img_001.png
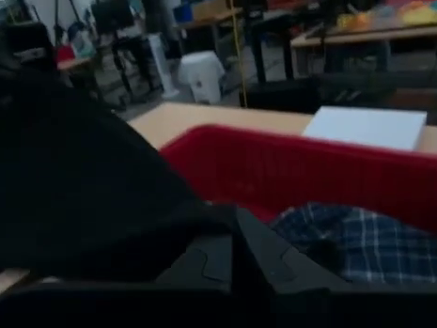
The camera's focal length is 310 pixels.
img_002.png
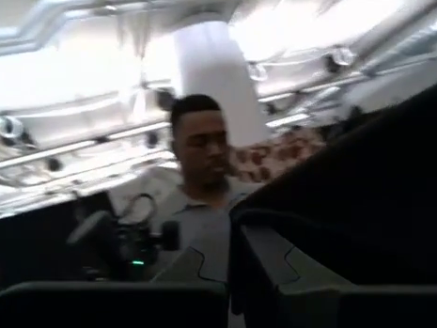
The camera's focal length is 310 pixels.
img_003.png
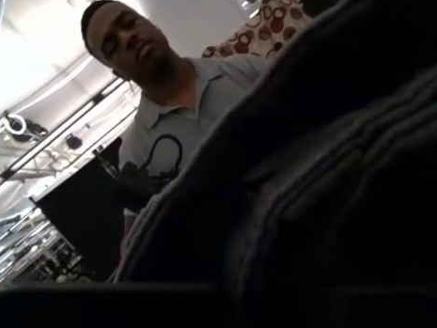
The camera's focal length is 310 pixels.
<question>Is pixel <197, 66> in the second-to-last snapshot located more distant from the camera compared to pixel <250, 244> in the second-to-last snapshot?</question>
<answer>yep</answer>
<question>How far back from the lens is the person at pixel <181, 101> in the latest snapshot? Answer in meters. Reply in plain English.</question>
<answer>From the lens, the person at pixel <181, 101> in the latest snapshot is about 0.66 m away.</answer>
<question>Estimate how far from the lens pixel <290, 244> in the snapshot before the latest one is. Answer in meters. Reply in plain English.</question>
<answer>Judging by eye, pixel <290, 244> in the snapshot before the latest one is 0.08 m from the camera.</answer>
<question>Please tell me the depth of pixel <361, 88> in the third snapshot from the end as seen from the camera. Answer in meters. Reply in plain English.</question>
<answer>The camera depth at pixel <361, 88> in the third snapshot from the end is 2.25 m.</answer>
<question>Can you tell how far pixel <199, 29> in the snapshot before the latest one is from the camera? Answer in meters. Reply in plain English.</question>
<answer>Pixel <199, 29> in the snapshot before the latest one lies at roughly 2.59 m from the camera.</answer>
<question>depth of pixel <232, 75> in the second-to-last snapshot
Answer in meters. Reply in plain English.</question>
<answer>The camera is separated from pixel <232, 75> in the second-to-last snapshot by 2.59 m.</answer>
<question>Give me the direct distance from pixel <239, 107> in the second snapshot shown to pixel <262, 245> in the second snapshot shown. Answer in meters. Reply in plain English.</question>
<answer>The vector from pixel <239, 107> in the second snapshot shown to pixel <262, 245> in the second snapshot shown has a length of 2.57 m.</answer>
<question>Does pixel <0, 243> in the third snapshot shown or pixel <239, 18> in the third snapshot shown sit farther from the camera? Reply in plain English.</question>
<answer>Comparing pixel <239, 18> in the third snapshot shown and pixel <0, 243> in the third snapshot shown, the more distant object is pixel <0, 243> in the third snapshot shown.</answer>
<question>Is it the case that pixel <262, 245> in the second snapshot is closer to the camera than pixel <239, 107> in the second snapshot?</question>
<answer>yep</answer>
